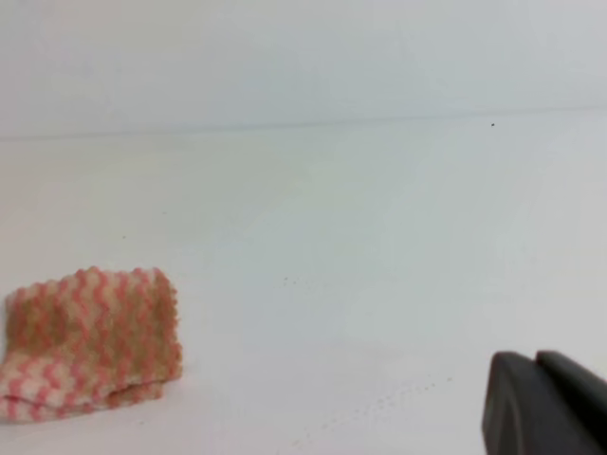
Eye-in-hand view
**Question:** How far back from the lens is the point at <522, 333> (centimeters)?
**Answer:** Approximately 34.7 centimeters

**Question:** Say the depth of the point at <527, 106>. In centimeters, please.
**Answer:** Approximately 58.9 centimeters

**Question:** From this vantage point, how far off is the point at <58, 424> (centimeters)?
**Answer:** Approximately 29.6 centimeters

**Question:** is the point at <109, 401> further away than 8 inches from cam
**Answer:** Yes

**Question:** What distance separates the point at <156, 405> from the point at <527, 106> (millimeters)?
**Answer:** Approximately 476 millimeters

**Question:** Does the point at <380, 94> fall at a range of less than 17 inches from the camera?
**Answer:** No

